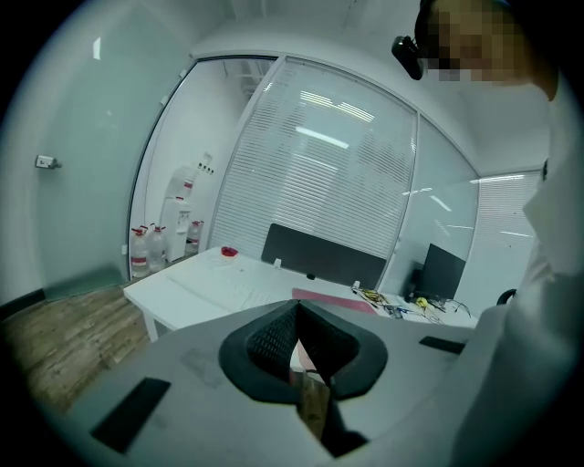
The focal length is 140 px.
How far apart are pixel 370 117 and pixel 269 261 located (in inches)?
47.46

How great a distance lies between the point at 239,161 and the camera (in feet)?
2.464

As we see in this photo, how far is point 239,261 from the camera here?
2.293ft

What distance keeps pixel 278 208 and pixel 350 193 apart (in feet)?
1.471

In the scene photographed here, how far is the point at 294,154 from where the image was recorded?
0.758 m

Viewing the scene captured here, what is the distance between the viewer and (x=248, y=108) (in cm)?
68.2

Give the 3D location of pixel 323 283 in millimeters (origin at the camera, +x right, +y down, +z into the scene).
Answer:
(174, 298, 777)

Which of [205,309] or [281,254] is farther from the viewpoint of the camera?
[281,254]

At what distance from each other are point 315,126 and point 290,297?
974mm

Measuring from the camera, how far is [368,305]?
63.7 centimetres

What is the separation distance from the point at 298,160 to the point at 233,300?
2.545ft

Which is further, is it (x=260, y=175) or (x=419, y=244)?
(x=419, y=244)

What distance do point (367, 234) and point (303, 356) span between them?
77.0cm

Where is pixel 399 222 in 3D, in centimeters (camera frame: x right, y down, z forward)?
(73.5, -7.6, 82.6)

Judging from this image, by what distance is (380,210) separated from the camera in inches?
31.98

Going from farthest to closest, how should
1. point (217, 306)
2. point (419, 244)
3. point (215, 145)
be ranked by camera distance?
point (215, 145), point (419, 244), point (217, 306)

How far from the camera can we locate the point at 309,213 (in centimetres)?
80.0

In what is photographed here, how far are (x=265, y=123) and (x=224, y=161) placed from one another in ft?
1.164

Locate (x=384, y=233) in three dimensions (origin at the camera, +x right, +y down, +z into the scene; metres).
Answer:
(0.609, 0.001, 0.831)

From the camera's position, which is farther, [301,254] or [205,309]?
[301,254]

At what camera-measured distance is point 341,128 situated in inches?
29.24

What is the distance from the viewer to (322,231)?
81.4 cm

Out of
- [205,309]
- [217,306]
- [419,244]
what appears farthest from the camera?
[419,244]
